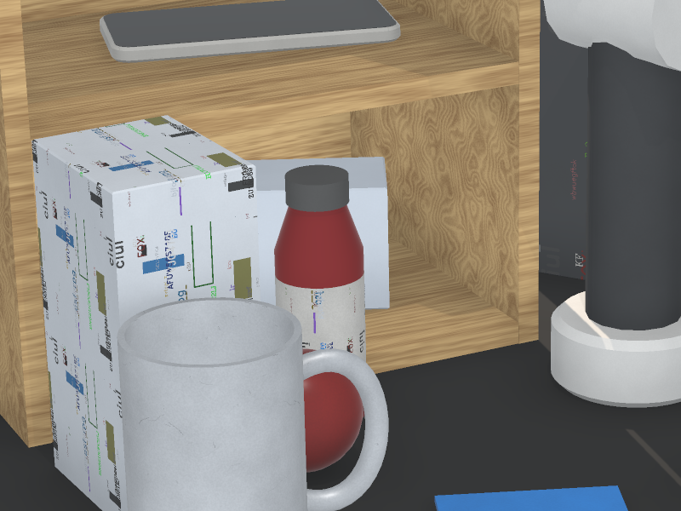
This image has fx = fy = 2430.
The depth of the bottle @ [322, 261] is one hundred thirteen centimetres.
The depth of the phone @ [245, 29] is one hundred twenty-four centimetres.
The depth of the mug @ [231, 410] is ninety-seven centimetres.
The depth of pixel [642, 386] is one hundred seventeen centimetres.
